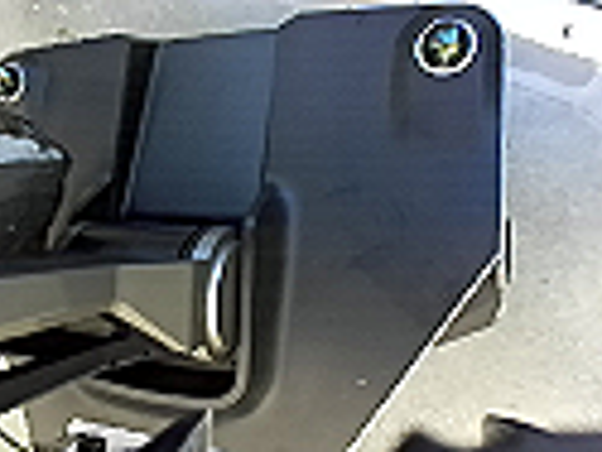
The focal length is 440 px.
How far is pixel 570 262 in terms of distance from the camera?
619mm

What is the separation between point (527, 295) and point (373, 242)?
0.365 metres

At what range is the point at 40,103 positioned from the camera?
1.790 ft

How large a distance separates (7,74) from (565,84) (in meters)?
0.761

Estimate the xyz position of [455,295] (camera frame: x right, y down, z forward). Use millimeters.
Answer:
(130, 59, 370)

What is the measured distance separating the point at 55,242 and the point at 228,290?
0.195m

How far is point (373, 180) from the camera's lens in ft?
1.330

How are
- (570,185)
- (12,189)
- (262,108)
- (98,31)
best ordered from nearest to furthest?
(12,189) → (262,108) → (570,185) → (98,31)

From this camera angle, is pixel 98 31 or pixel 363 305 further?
pixel 98 31

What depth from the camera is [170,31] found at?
0.799 metres

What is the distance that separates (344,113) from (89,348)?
0.301 m

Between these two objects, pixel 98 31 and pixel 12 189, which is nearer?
pixel 12 189

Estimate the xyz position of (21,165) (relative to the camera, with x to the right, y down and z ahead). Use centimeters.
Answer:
(-22.9, -4.9, 35.0)

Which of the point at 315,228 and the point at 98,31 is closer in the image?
the point at 315,228

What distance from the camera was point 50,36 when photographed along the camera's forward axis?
0.887 metres

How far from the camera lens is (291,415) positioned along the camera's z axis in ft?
1.247

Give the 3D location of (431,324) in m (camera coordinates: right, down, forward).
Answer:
(0.110, 0.084, 0.369)

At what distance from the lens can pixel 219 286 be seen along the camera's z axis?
384 mm

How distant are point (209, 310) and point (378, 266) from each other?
0.153 meters

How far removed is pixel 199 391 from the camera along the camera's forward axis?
402 mm

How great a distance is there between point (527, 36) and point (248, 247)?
53.3cm

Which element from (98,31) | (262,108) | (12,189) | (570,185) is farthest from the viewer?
(98,31)

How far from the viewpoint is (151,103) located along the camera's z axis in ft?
1.764
